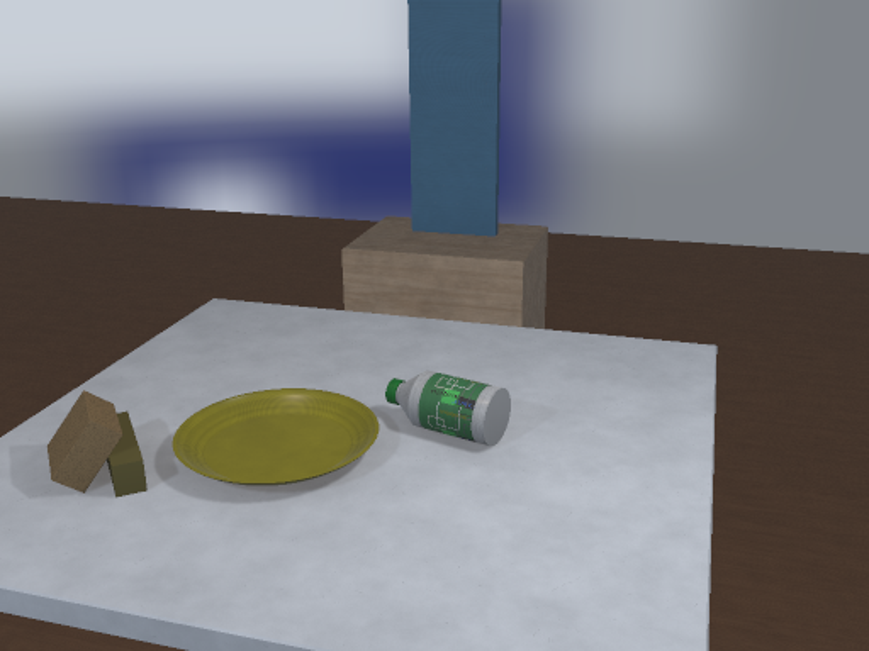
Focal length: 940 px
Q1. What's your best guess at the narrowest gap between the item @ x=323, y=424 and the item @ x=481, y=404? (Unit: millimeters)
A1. roughly 25 mm

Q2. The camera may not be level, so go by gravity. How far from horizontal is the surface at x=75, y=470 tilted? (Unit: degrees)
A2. roughly 90 degrees

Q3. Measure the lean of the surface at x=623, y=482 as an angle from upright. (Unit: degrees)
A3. roughly 90 degrees

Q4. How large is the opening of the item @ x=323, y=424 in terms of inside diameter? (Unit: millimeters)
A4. roughly 215 mm

